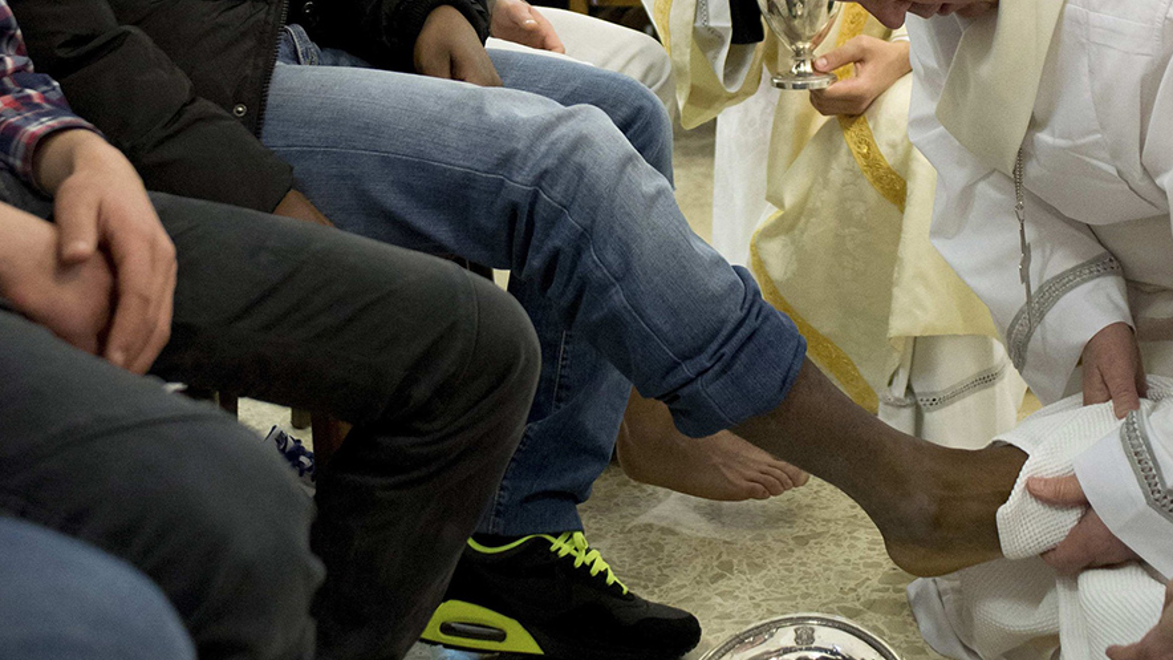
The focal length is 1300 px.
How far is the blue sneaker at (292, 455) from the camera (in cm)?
193.2
